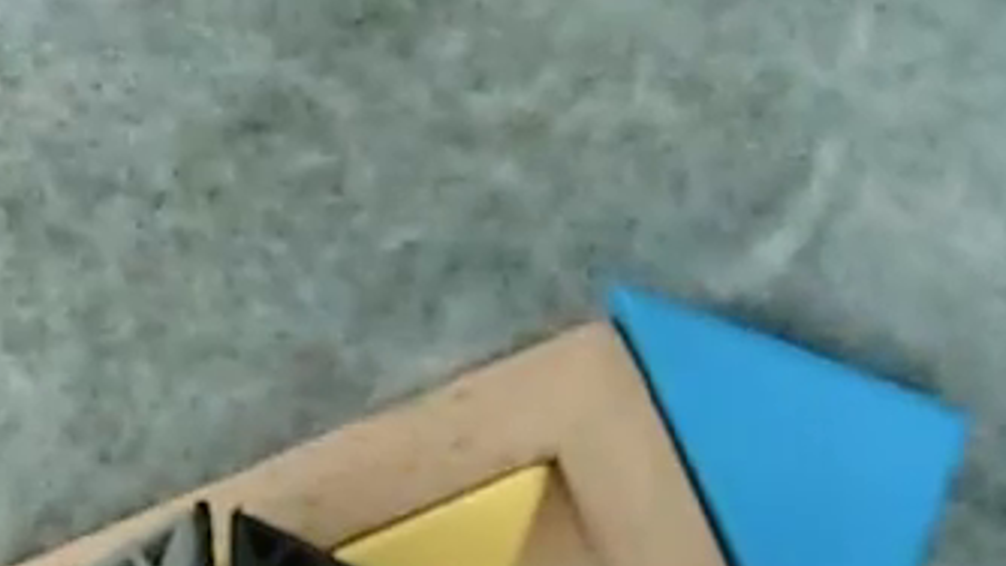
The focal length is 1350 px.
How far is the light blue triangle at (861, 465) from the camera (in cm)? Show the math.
Real size ≈ 2.2 cm
Endpoints: (717, 532), (963, 419)
Size in pixels = √((963 - 717)² + (532 - 419)²) = 271 px
Distance = focal length × real size / size in pixels = 1350 × 2.2 / 271 = 11.0 cm
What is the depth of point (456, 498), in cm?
12.1
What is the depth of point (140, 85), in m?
0.12
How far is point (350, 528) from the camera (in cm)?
12.2
